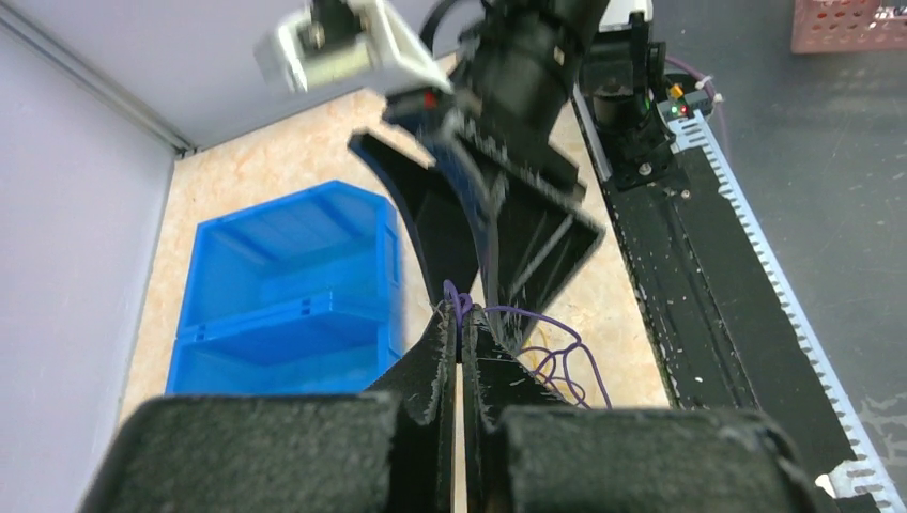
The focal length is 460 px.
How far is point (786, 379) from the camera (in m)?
0.400
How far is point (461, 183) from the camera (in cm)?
18.8
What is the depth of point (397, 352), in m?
0.503
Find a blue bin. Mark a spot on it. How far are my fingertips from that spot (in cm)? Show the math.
Where the fingertips would meet: pixel (461, 316), depth ~ 14.9 cm
Blue bin: pixel (291, 315), depth ~ 47.4 cm
Ahead = object depth - fingertip depth = 47.4 - 14.9 = 32.5 cm
Right of the fingertips ~ -17.4 cm
Down from the fingertips ~ 4.2 cm
Total distance = sqrt(ahead**2 + right**2 + down**2) = sqrt(32.5**2 + (-17.4)**2 + 4.2**2) = 37.1 cm
